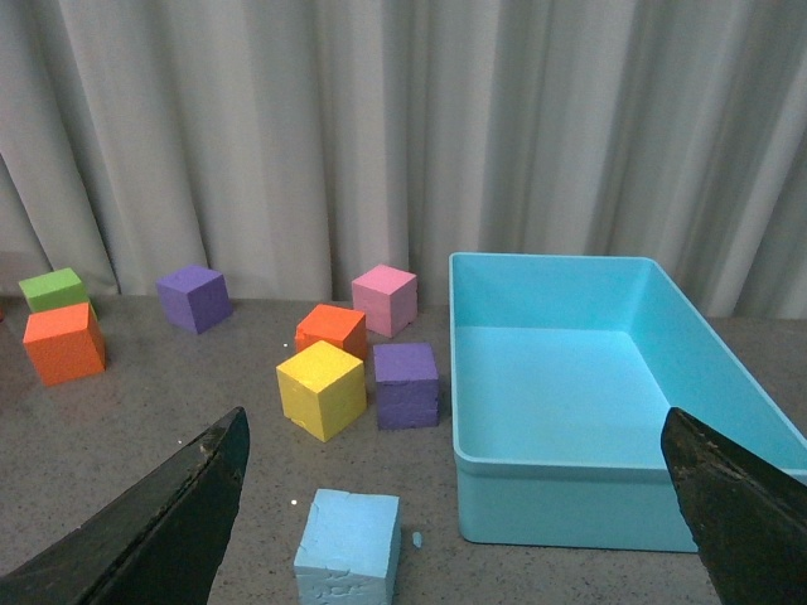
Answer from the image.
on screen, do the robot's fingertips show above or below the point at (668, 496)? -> above
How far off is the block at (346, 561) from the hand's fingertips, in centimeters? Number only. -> 25.4
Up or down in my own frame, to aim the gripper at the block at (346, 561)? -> down
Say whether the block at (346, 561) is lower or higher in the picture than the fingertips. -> lower
